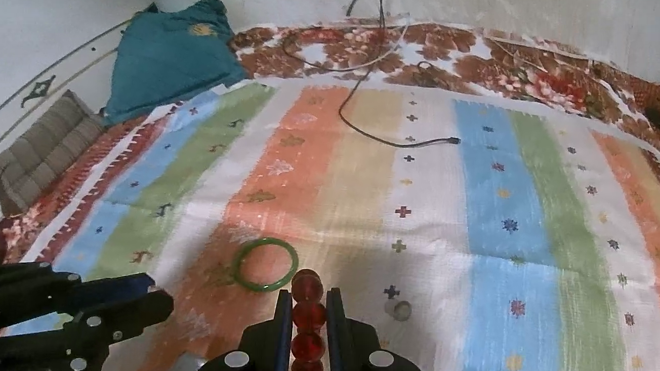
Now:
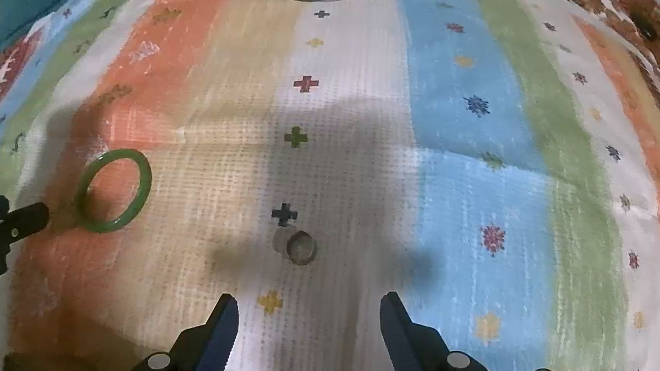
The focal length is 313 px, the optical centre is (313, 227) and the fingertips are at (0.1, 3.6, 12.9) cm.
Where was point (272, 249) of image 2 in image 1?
[383, 311]
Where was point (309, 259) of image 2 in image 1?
[406, 318]
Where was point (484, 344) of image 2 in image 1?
out of view
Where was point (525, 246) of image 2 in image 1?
[539, 314]
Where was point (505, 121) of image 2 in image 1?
[529, 235]
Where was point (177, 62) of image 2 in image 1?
[308, 181]
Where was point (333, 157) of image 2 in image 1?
[421, 260]
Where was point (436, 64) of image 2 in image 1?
[484, 197]
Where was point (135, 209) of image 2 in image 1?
[285, 280]
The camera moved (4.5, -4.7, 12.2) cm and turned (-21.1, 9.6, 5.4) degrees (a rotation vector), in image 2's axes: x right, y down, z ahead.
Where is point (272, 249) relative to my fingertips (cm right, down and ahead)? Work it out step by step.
In image 1: (383, 311)
Lens distortion: too large to triangulate
Estimated depth ~ 19.1 cm
Right of the camera = (x - centre x) * depth / focal length = (272 - 313) * 19.1 / 313 = -2.5 cm
Down from the camera = (y - centre y) * depth / focal length = (249 - 227) * 19.1 / 313 = 1.3 cm
From the fingertips = (right, down, depth) - fingertips = (-2.5, 1.3, 19.1) - (0.1, 3.6, 12.9) = (-2.6, -2.3, 6.2) cm
Would the fingertips close on that exact spot? no
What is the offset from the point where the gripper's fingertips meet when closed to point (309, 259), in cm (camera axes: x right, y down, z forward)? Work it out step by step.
In image 1: (406, 318)
Lens distortion: too large to triangulate
Estimated depth ~ 18.7 cm
Right of the camera = (x - centre x) * depth / focal length = (309 - 313) * 18.7 / 313 = -0.2 cm
Down from the camera = (y - centre y) * depth / focal length = (259 - 227) * 18.7 / 313 = 1.9 cm
From the fingertips = (right, down, depth) - fingertips = (-0.2, 1.9, 18.7) - (0.1, 3.6, 12.9) = (-0.3, -1.7, 5.8) cm
Would the fingertips close on that exact spot? no
